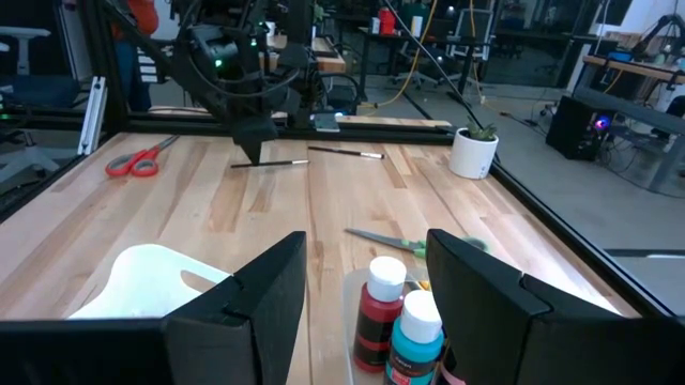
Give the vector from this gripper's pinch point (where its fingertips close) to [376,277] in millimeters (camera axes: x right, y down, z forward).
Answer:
(14, 42, 135)

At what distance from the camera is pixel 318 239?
0.44 m

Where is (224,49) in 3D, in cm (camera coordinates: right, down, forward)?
(-14.7, -17.6, 43.4)

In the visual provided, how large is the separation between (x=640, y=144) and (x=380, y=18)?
269.9 cm

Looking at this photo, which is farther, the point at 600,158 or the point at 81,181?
the point at 600,158

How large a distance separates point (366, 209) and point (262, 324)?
457 millimetres

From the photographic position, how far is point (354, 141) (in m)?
0.75

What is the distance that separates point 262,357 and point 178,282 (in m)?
0.25

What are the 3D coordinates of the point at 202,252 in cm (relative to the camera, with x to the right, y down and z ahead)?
(-16.1, 7.2, 40.2)

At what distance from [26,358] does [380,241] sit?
16.73 inches

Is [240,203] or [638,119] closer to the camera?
[240,203]

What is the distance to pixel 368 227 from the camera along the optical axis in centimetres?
47.6

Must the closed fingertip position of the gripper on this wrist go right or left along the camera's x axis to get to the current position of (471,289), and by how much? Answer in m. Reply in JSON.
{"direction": "right", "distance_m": 0.019}

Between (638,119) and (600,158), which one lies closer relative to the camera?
(638,119)

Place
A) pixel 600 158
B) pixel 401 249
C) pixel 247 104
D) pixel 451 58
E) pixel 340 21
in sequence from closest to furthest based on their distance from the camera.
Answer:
pixel 401 249, pixel 247 104, pixel 600 158, pixel 340 21, pixel 451 58

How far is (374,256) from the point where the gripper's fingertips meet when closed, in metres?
0.32

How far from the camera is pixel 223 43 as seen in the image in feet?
1.43

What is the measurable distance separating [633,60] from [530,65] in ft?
5.79

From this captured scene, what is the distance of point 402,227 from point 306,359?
23.9cm

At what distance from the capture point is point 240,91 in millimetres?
470

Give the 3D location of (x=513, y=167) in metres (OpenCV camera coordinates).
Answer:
(1.435, -0.193, 2.903)

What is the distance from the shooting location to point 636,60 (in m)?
3.05

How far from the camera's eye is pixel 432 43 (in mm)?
4236

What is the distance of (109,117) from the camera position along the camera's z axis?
2.201ft

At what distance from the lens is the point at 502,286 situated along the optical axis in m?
0.07

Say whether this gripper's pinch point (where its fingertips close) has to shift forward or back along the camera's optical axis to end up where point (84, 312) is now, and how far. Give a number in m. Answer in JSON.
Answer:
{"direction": "forward", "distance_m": 0.142}

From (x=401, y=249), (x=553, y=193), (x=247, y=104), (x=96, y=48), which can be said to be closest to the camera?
(x=401, y=249)
